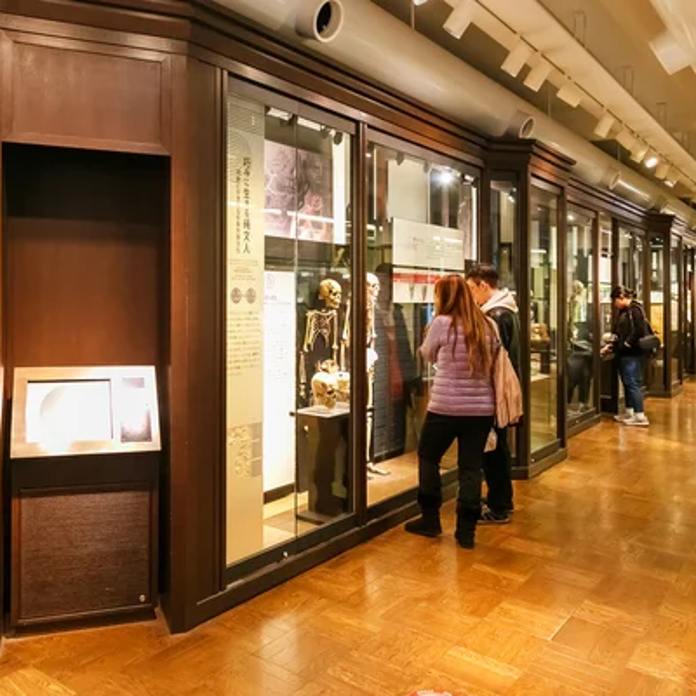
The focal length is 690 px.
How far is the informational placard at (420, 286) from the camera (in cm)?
471.1
